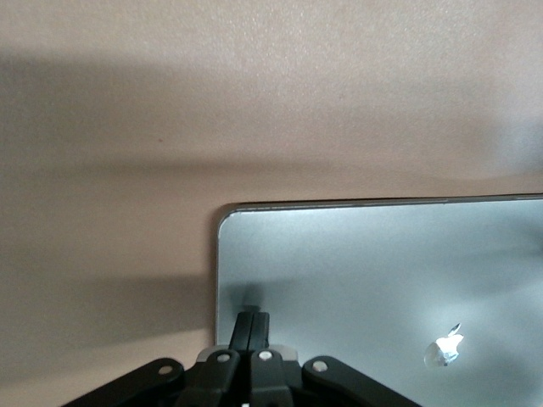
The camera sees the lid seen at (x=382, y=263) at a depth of 185 millimeters.
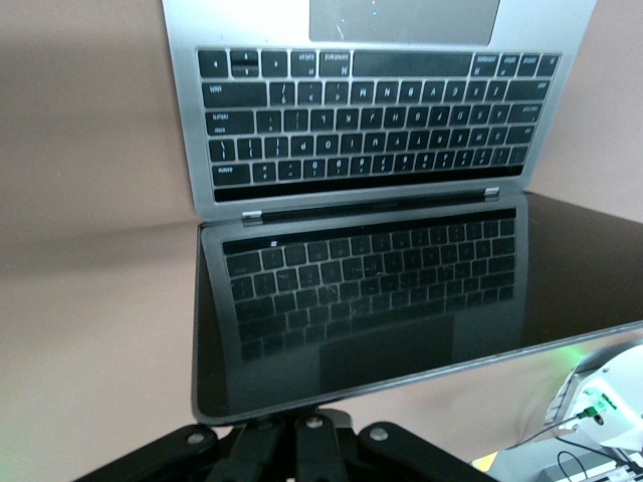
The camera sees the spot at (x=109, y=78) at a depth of 232 millimeters.
